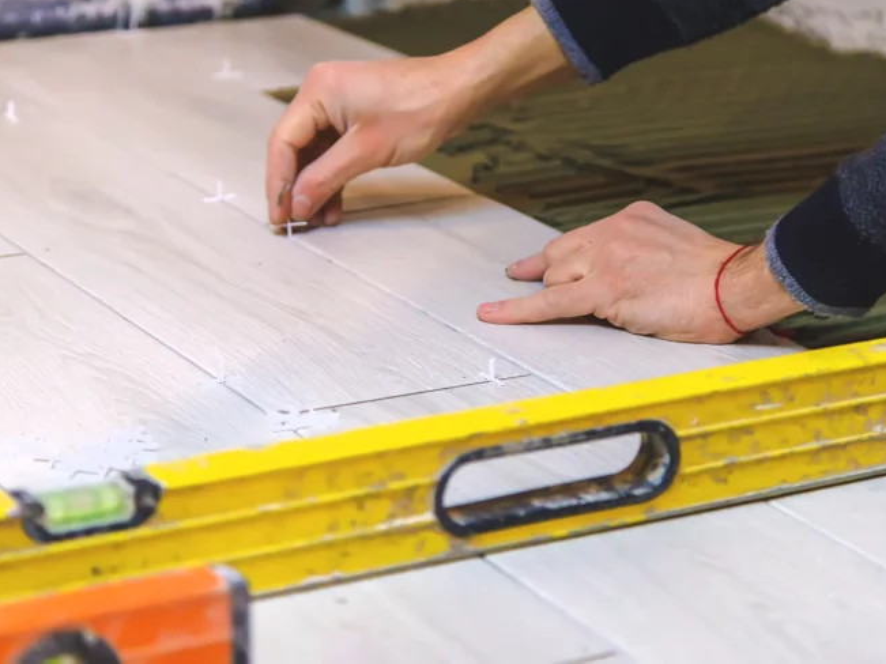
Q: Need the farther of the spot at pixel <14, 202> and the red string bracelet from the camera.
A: the spot at pixel <14, 202>
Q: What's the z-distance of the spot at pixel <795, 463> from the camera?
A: 1.55 metres
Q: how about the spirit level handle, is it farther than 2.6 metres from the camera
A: no
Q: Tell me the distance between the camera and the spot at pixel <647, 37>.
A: 1.86 metres
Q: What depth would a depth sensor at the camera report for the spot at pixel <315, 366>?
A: 1.72 metres
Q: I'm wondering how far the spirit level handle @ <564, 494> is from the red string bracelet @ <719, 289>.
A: 0.25 metres
